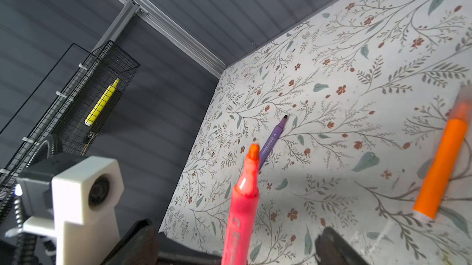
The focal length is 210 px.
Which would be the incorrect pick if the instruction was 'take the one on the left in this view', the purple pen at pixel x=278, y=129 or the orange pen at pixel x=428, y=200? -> the orange pen
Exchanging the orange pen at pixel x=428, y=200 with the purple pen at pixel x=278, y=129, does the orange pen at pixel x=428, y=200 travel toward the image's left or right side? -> left
